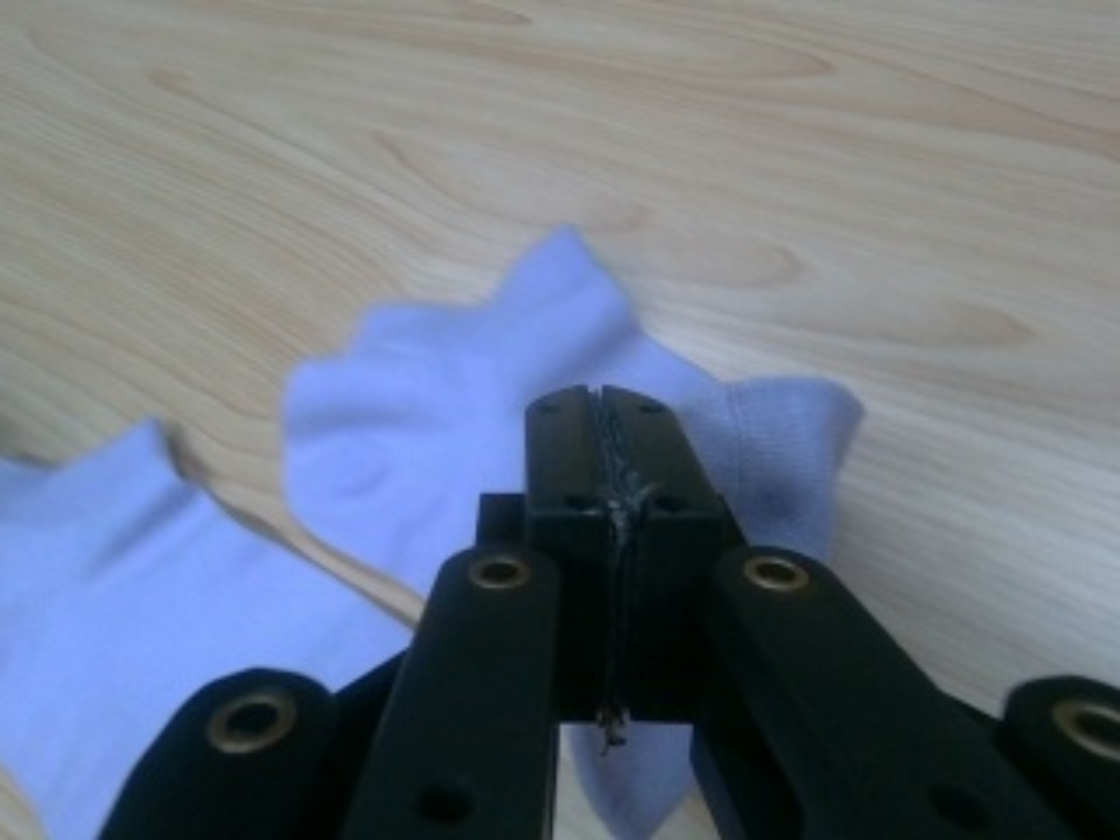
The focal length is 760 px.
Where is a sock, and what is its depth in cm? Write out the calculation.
Position in the image: (103, 596)
Endpoints: (15, 778), (225, 520)
Apparent span = sqrt((225 - 15)^2 + (778 - 520)^2) = 333 px
Actual span: about 8.0 cm
Distance = focal length * actual span / apparent span = 760 * 8.0 / 333 = 18.3 cm
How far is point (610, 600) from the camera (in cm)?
8.0
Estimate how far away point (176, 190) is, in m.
0.263
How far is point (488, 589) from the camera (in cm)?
7.0
